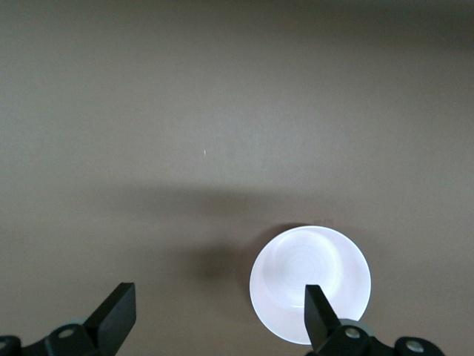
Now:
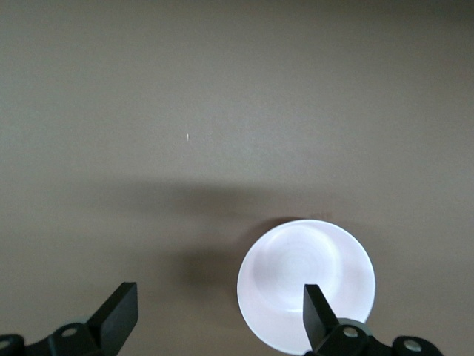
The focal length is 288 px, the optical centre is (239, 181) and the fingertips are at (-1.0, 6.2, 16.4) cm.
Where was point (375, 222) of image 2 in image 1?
[371, 228]
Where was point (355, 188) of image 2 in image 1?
[354, 197]
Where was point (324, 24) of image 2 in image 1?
[323, 51]
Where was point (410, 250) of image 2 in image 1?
[403, 252]
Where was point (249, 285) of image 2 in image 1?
[259, 283]
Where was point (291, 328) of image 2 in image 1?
[298, 322]
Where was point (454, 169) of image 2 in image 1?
[442, 179]
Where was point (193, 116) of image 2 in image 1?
[209, 134]
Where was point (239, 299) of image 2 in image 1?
[251, 295]
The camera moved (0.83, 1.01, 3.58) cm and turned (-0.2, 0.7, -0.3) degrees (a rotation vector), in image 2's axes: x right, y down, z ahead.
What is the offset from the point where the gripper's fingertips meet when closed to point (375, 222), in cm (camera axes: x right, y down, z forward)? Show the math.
Same point in image 1: (371, 228)
Lens distortion: small
Corrected for the turn = (371, 228) rotated by (0.2, -0.7, 0.3) degrees = (366, 227)
Shift in x = 366 − 375 = -9 px, too small to triangulate
Depth ≈ 28.7 cm
Right of the camera = (x − centre x) × depth ÷ focal length = (375 − 239) × 28.7 ÷ 288 = 13.6 cm
Down from the camera = (y − centre y) × depth ÷ focal length = (222 − 181) × 28.7 ÷ 288 = 4.1 cm
From the fingertips = (right, down, depth) − fingertips = (13.6, 4.1, 28.7) − (-1.0, 6.2, 16.4) = (14.6, -2.1, 12.3) cm
If I closed now, would that point be between the fingertips? no
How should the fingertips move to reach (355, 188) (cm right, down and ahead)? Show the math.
Same point in image 1: (354, 197)
Lens distortion: small
Corrected for the turn = (354, 197) rotated by (0.2, -0.7, 0.3) degrees = (350, 197)
Shift in y = 197 − 188 = 9 px, too small to triangulate
Depth ≈ 28.5 cm
Right of the camera = (x − centre x) × depth ÷ focal length = (355 − 239) × 28.5 ÷ 288 = 11.5 cm
Down from the camera = (y − centre y) × depth ÷ focal length = (188 − 181) × 28.5 ÷ 288 = 0.7 cm
From the fingertips = (right, down, depth) − fingertips = (11.5, 0.7, 28.5) − (-1.0, 6.2, 16.4) = (12.5, -5.5, 12.1) cm
If I closed now, would that point be between the fingertips? no
